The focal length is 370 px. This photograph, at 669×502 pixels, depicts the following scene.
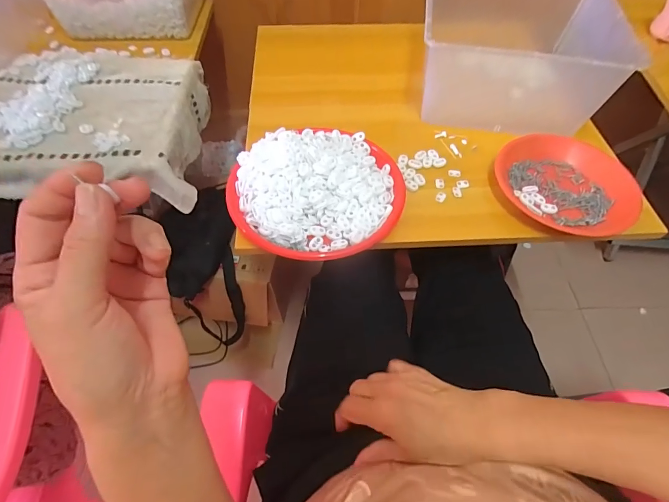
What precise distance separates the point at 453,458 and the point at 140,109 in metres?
0.665

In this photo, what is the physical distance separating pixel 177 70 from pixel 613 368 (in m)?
1.147

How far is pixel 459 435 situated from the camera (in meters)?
0.294

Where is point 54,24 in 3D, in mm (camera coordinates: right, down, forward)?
(-549, -444, 722)

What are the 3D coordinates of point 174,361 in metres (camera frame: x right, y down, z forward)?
(-0.087, 0.060, 0.201)

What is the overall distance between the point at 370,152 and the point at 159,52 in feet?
1.565

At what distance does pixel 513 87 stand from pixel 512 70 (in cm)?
2.9

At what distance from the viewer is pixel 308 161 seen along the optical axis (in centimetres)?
50.2

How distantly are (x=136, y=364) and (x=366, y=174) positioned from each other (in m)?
0.397

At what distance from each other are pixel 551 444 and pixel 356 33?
26.49 inches

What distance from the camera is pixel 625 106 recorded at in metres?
0.889

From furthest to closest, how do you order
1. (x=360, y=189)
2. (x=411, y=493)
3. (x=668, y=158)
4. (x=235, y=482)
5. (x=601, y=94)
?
(x=668, y=158) → (x=601, y=94) → (x=360, y=189) → (x=235, y=482) → (x=411, y=493)

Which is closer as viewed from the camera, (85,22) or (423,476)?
(423,476)

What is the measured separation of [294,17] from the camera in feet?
3.050

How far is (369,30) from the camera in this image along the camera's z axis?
661mm

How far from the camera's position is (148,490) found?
199 millimetres

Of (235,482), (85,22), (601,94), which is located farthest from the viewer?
(85,22)

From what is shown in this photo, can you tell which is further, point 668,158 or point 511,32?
point 668,158

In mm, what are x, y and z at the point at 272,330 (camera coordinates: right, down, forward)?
(-153, 198, 915)

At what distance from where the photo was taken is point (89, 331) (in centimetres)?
16.0

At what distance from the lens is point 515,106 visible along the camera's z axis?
66.9 centimetres

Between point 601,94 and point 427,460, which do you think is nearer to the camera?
point 427,460

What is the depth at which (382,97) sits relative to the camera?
0.703m
